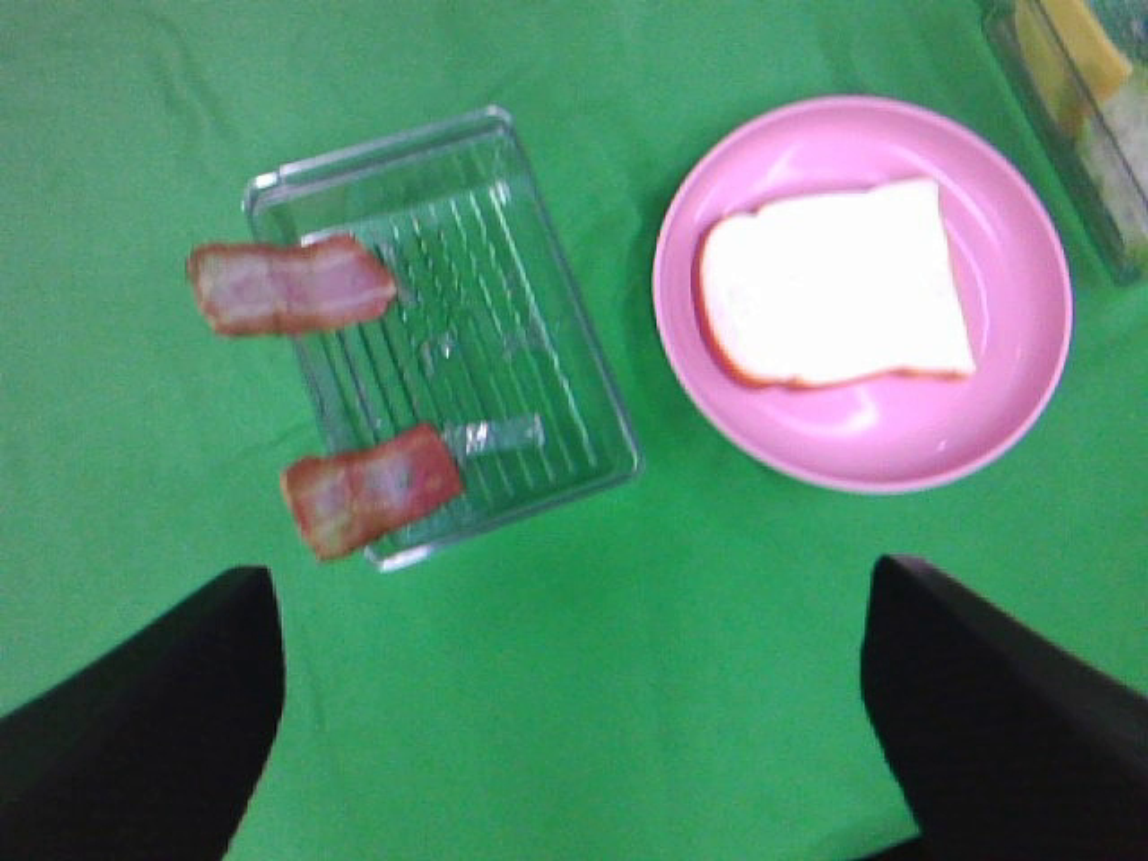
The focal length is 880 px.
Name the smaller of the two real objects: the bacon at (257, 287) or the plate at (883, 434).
The bacon
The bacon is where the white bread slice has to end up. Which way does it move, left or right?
Left
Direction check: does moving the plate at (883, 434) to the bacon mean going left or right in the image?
Left
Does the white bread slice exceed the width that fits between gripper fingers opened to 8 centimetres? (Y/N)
Y
